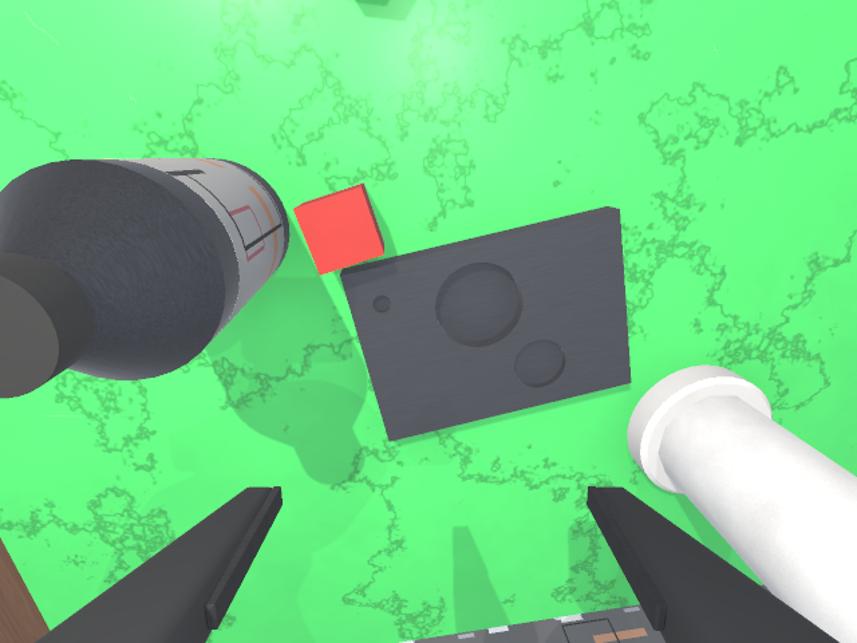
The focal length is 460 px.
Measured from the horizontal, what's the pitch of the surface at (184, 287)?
~55°
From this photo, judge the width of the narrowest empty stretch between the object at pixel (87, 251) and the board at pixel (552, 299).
~3 cm
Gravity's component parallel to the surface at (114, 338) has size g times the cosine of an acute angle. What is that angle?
~35°
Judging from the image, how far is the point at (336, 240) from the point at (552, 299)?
~12 cm
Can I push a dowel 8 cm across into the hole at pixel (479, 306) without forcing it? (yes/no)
no
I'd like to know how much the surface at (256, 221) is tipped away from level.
~90°
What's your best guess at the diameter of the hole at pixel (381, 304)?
~1 cm
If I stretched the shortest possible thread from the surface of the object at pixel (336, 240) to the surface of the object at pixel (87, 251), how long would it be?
~1 cm
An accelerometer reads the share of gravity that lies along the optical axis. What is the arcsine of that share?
~69°
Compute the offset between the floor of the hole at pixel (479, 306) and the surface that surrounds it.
~1 cm
